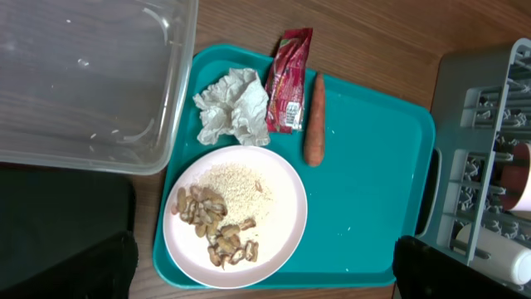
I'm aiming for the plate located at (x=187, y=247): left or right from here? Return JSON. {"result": "left"}
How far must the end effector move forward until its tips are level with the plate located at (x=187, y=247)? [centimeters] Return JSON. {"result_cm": 17.7}
